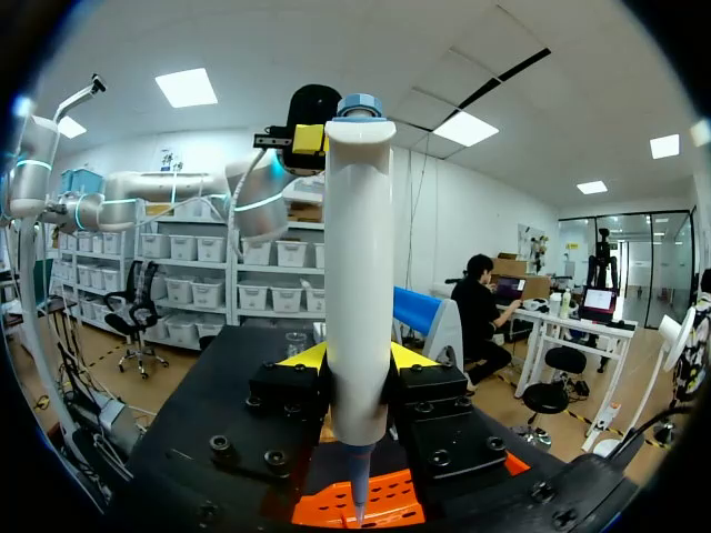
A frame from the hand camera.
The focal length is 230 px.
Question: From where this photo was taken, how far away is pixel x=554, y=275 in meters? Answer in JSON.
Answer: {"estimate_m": 4.08}

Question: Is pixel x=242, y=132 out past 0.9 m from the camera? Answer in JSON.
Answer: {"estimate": true}

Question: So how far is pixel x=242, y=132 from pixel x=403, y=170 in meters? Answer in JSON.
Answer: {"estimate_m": 2.17}

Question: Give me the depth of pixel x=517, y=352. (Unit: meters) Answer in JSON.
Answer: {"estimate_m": 2.32}

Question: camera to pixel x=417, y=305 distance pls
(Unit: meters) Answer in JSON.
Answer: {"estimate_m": 0.44}

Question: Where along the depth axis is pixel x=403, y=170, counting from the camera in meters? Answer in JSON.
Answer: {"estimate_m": 2.96}

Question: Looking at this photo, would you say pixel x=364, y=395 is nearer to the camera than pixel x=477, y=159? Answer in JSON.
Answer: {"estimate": true}

